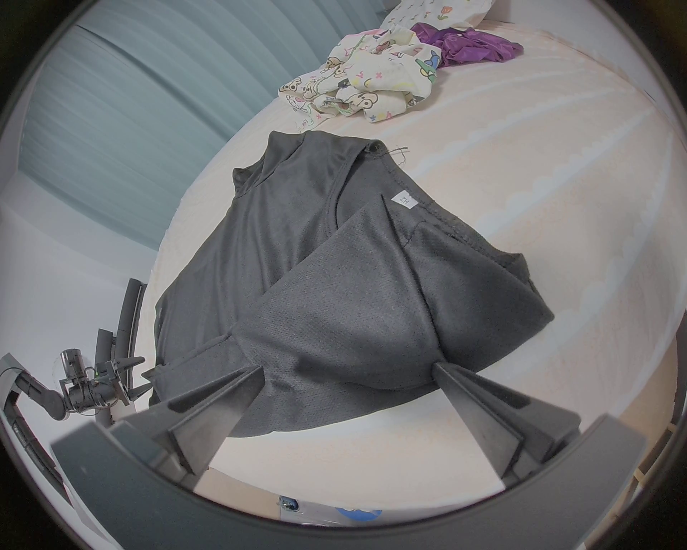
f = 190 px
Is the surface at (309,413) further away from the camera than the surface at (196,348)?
no

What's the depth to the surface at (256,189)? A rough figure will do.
0.26 metres

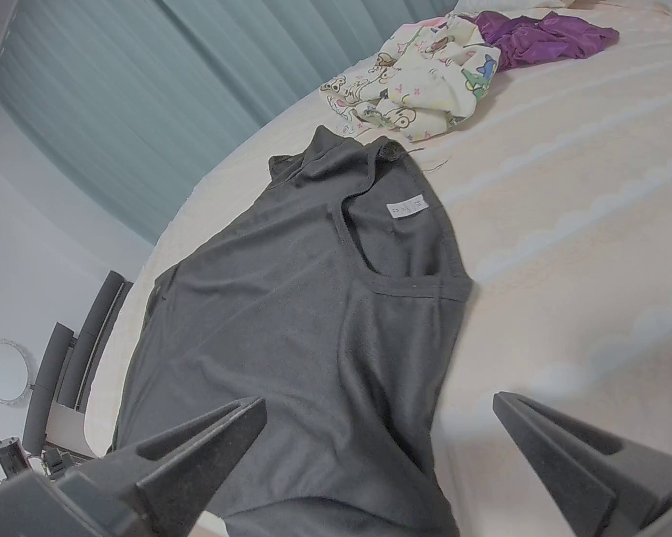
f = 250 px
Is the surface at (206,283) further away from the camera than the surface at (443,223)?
yes

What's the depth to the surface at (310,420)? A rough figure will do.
0.14 metres

